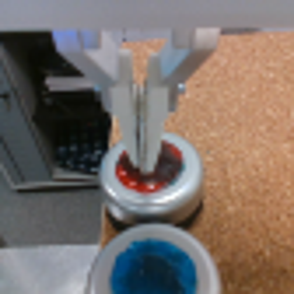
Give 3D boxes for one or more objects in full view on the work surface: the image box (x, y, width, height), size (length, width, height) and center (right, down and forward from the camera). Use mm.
1. silver metal container: [102, 133, 101, 91]; [65, 58, 37]; [4, 29, 246] mm

